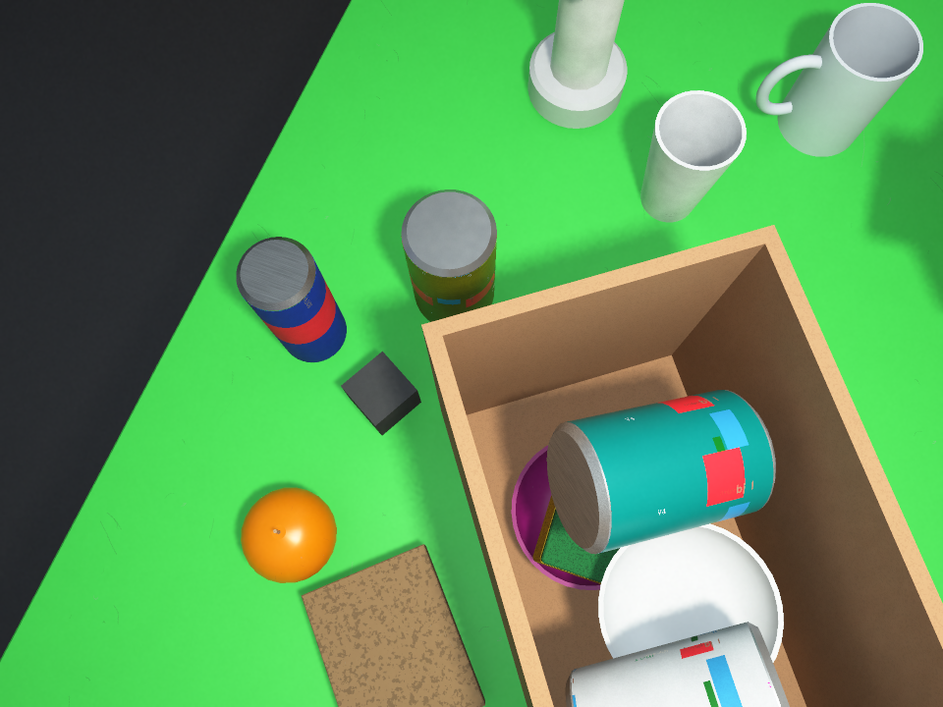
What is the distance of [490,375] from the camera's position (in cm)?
52.3

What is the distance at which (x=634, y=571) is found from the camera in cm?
50.6

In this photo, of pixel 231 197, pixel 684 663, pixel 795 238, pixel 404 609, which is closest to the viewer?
pixel 684 663

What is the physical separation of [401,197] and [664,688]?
0.44m

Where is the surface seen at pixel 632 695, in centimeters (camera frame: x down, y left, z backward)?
(17.9, -8.4, -40.9)

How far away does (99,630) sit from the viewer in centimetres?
58.1

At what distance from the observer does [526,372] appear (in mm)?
545

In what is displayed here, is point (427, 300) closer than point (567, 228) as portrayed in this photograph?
Yes

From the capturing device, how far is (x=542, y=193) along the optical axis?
0.68 metres

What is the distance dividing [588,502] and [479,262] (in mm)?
191

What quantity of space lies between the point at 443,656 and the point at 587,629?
0.11m

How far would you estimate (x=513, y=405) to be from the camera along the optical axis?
623mm

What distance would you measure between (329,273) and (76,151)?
1112 mm

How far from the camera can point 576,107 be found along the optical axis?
2.178 feet

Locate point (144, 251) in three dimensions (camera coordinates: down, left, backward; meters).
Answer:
(-0.188, 0.604, -1.448)

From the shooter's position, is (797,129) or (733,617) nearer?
(733,617)

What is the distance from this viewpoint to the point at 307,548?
542 mm

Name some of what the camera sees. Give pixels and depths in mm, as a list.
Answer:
- block [382, 393]: 588 mm
- cup [693, 141]: 632 mm
